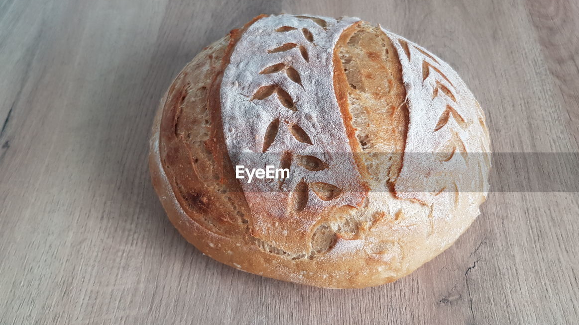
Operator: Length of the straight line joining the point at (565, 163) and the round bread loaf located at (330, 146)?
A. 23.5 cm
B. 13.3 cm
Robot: A. 23.5 cm
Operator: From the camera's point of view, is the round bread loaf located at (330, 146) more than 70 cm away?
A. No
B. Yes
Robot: A. No
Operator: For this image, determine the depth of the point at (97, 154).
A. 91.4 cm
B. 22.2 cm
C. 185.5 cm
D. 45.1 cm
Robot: D. 45.1 cm
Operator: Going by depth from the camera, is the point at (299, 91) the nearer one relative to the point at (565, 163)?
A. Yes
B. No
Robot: A. Yes
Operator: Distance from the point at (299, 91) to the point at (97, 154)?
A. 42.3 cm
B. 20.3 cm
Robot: B. 20.3 cm
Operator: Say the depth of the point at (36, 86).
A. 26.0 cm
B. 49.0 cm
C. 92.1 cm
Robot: B. 49.0 cm
